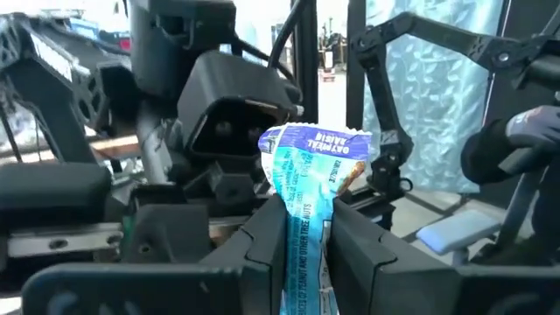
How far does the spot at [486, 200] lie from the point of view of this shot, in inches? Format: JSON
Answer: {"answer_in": 79.3}
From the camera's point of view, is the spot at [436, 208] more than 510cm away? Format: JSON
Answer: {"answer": false}
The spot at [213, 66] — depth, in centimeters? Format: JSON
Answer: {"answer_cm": 13.6}
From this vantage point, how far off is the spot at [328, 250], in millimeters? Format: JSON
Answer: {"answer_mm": 89}
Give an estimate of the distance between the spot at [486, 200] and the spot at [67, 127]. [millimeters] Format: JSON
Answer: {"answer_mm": 2425}
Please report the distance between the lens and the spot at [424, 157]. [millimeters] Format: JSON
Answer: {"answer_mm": 2237}
